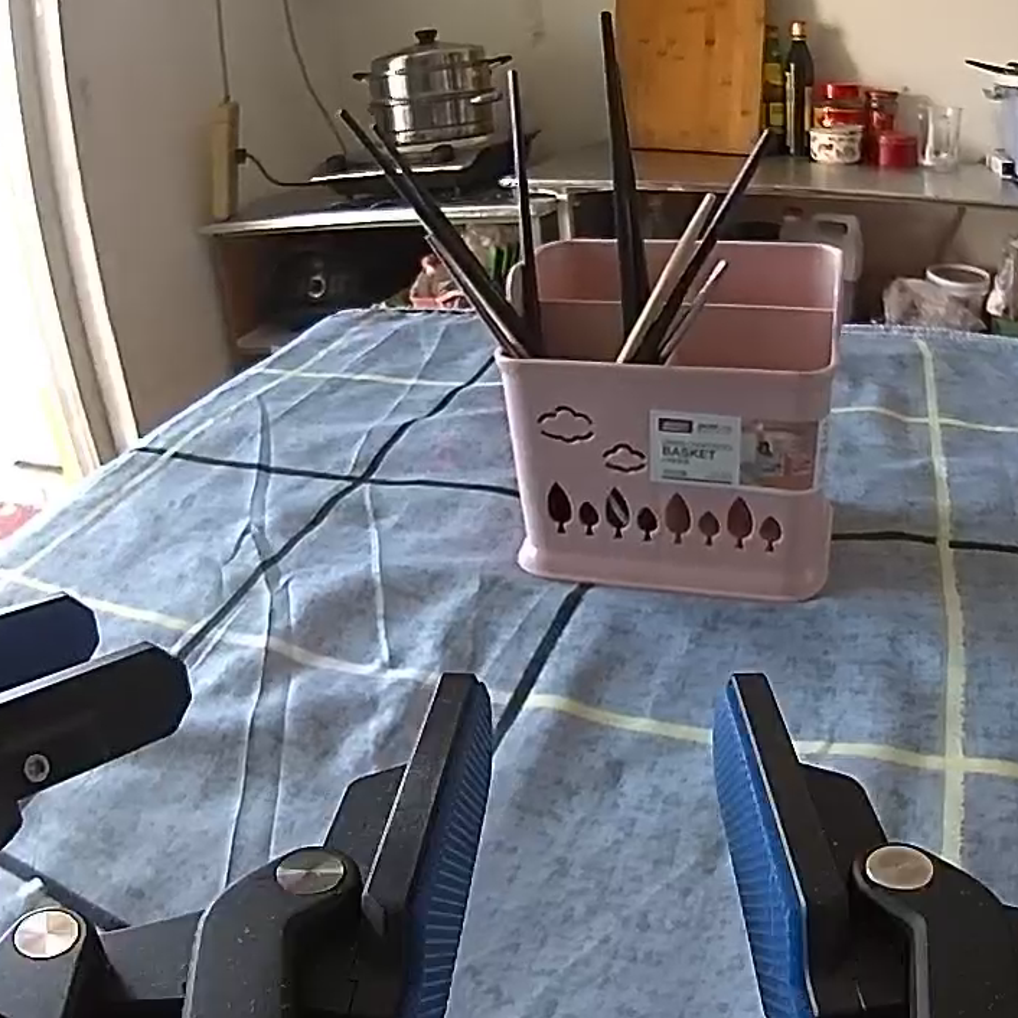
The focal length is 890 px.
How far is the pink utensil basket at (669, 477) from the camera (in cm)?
39.2
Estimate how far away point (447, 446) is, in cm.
54.7
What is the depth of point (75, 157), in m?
1.291
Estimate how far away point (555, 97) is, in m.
1.787
